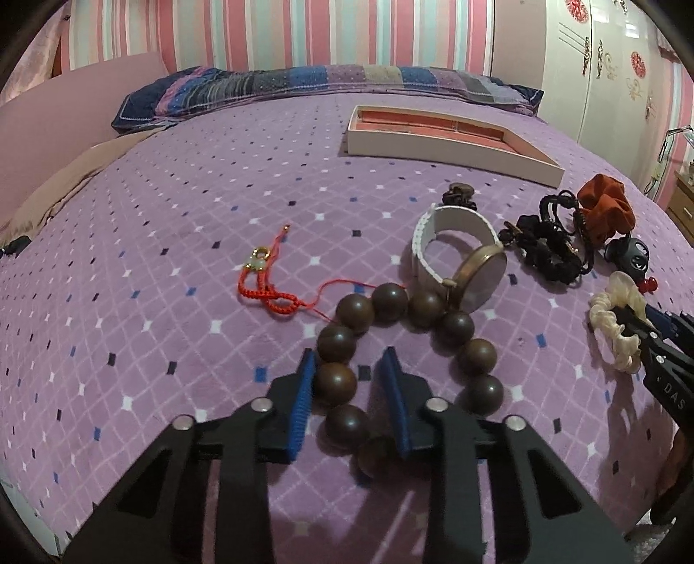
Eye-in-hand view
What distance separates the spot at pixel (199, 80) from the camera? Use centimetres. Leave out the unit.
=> 97.1
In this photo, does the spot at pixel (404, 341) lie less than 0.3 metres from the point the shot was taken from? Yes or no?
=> yes
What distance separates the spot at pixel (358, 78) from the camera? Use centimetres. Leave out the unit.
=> 89.4
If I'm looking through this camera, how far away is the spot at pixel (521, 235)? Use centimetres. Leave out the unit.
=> 16.9
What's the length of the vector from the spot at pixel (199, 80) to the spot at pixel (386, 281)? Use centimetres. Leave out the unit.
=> 161.9
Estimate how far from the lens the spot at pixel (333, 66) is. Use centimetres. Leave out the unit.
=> 89.7
